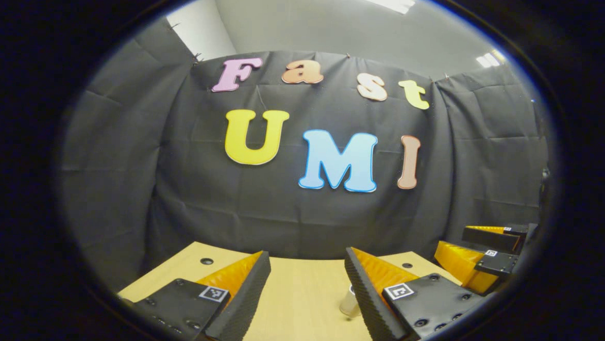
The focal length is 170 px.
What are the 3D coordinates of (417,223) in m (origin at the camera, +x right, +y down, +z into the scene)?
(0.527, 0.269, 0.586)

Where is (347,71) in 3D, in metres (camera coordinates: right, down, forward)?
(0.211, -0.541, 0.638)

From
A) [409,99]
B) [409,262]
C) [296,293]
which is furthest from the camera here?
[409,99]

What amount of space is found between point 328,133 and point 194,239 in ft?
2.530

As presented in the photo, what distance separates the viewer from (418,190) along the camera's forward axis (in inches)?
23.56

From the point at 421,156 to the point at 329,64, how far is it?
64.7 centimetres

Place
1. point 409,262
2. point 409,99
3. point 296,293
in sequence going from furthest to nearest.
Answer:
point 409,99 → point 409,262 → point 296,293

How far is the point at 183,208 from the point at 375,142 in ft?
2.893

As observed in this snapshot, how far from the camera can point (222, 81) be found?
0.621m

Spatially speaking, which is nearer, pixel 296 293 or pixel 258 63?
pixel 296 293

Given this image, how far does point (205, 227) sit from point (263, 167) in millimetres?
395

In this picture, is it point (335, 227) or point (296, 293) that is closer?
point (296, 293)

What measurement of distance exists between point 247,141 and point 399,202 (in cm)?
67.9

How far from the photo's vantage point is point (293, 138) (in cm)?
60.7

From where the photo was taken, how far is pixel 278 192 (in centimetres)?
60.2

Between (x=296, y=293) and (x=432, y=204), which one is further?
(x=432, y=204)

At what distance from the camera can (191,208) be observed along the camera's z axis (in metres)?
0.585

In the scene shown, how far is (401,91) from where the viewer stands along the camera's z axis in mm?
631

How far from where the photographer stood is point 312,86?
627 millimetres

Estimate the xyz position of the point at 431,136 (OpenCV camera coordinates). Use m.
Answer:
(0.604, -0.191, 0.586)

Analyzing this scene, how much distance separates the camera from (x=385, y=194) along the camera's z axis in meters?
0.588

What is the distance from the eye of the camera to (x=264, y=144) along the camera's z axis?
0.601 m

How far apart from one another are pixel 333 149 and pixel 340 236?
37.9 cm
